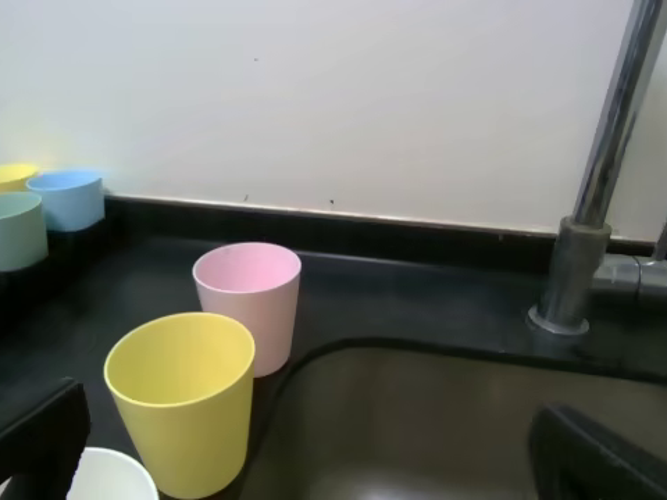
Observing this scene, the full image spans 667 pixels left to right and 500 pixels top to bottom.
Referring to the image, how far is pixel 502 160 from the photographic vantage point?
0.476m

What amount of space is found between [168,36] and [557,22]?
37.9 cm

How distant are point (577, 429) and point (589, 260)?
33.2cm

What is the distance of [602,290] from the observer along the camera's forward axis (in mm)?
390

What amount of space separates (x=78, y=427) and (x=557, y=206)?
19.38 inches

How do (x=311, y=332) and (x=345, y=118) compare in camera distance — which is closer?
(x=311, y=332)

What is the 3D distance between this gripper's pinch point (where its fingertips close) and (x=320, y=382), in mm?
257

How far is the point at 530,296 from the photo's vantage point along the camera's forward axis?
17.80 inches

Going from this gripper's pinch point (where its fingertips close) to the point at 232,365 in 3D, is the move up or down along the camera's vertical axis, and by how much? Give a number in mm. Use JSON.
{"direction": "down", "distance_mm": 33}

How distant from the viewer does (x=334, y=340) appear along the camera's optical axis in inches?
14.91

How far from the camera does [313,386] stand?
34.0cm

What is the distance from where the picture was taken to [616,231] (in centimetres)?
49.3

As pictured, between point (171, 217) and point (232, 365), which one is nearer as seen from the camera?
point (232, 365)

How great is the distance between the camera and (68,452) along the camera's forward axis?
0.289ft

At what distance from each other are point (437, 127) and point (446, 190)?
69mm

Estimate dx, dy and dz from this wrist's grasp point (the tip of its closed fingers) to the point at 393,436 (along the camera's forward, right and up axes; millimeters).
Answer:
(207, 45, -89)

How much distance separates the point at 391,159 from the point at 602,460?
435 mm

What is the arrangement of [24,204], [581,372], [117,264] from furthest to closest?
[117,264] > [24,204] > [581,372]

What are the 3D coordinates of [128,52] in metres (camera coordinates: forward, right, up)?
(0.484, -0.224, 0.216)

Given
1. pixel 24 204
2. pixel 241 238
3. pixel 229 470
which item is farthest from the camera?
pixel 241 238

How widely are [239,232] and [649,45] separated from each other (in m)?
0.404

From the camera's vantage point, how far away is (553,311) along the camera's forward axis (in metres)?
0.402

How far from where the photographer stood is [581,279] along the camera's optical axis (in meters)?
0.382

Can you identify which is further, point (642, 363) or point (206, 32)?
point (206, 32)

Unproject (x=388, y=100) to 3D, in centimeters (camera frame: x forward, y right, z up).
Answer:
(46.7, 5.5, 15.2)

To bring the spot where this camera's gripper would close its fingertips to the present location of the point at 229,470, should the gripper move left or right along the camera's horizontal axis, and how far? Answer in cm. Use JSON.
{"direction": "left", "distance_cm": 5.3}

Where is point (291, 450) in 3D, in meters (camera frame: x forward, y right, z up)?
(0.290, -0.028, -0.129)
